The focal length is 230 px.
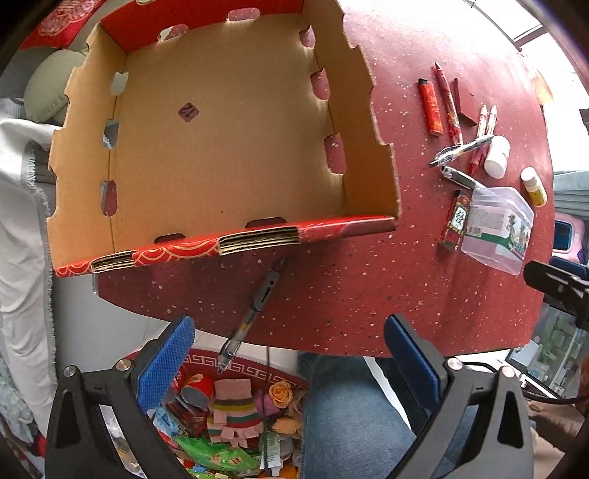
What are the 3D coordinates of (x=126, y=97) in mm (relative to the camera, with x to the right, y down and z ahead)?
(-200, -189, 173)

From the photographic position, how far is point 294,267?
0.661 ft

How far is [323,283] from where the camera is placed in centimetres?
20.4

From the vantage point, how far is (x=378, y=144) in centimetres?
11.5

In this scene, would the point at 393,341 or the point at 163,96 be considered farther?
the point at 163,96

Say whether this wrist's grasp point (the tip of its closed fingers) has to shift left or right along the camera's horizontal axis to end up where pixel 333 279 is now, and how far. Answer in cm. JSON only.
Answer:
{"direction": "right", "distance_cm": 4.0}

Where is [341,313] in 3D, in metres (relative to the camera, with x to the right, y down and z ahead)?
(0.049, 0.059, 0.208)

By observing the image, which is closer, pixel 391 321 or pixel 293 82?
pixel 391 321

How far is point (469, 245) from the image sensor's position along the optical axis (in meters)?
0.192

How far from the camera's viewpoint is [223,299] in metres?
0.202

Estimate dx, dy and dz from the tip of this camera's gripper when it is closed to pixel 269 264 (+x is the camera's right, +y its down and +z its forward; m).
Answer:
(-0.018, -0.023, 0.069)

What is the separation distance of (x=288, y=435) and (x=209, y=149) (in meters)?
0.526

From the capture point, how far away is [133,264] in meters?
0.111

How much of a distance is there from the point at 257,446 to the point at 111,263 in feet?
1.577

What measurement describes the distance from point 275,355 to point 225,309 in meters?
0.268

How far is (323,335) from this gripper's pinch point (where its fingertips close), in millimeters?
98

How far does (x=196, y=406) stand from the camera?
380 mm

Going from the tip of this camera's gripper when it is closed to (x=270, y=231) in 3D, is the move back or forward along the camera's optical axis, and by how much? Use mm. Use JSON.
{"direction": "back", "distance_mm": 21}

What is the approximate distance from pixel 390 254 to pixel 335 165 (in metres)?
0.098

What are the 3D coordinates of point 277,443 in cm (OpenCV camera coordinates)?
(-2.6, 40.1, 35.0)

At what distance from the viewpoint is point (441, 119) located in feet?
0.622

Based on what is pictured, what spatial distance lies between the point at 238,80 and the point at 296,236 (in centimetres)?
18.8

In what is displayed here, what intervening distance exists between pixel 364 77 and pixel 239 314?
0.215 m

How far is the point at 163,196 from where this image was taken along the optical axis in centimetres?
18.4

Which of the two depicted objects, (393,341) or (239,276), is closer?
(393,341)
